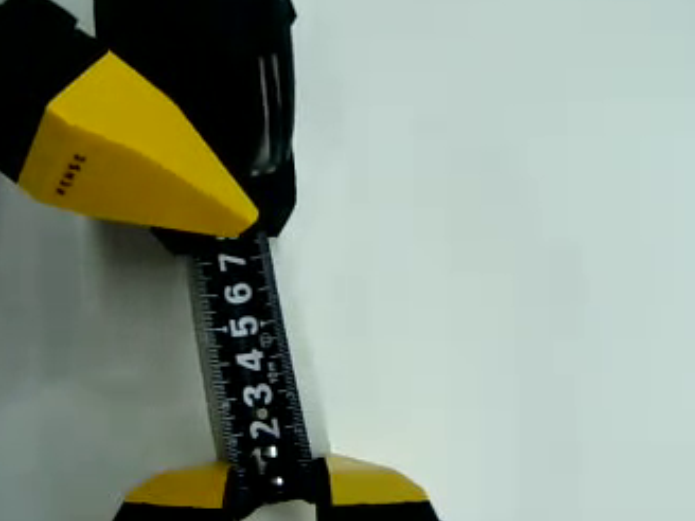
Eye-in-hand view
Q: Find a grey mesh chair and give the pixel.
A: This photo doesn't show any grey mesh chair.
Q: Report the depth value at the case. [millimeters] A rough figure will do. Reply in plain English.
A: 82 mm from the camera.
